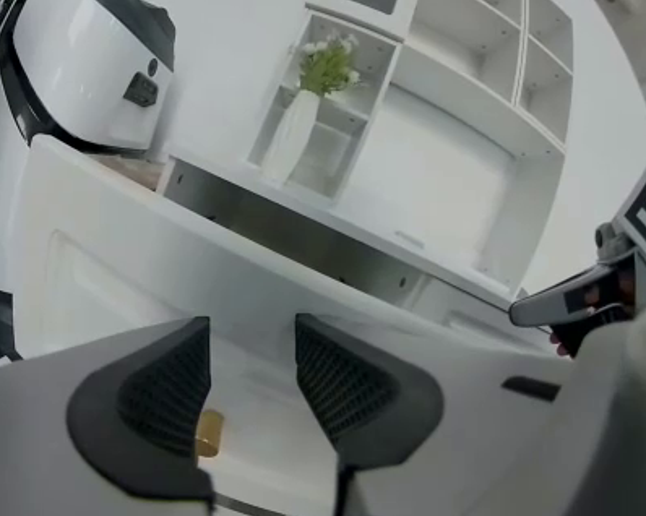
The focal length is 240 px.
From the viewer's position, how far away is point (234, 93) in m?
0.726

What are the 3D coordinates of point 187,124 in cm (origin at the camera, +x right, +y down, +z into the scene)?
(-50.1, -50.3, 73.9)

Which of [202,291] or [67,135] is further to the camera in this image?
[67,135]

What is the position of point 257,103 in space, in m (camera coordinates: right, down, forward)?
(-0.217, -0.557, 0.747)

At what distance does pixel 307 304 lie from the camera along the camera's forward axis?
0.115 m

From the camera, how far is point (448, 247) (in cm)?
96.6

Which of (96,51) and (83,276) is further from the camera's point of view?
(96,51)

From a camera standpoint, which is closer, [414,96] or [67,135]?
[67,135]

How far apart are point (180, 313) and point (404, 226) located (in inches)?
35.67

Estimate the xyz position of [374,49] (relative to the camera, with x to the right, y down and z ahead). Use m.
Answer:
(0.190, -0.597, 0.581)

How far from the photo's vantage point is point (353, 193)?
2.866 ft

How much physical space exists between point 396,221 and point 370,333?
87.7 cm

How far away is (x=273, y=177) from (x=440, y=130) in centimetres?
72.4

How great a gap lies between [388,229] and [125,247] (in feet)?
2.941

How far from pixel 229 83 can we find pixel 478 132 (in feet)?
3.244

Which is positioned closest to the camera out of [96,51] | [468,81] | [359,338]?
[359,338]

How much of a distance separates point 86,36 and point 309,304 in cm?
64.5

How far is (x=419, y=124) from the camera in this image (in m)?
0.830

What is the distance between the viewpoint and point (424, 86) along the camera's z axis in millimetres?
717

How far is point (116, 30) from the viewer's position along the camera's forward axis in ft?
0.824

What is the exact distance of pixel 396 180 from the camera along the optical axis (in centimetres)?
87.8

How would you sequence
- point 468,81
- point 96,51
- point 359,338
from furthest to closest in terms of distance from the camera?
point 468,81, point 96,51, point 359,338

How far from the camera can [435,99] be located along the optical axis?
0.770 meters
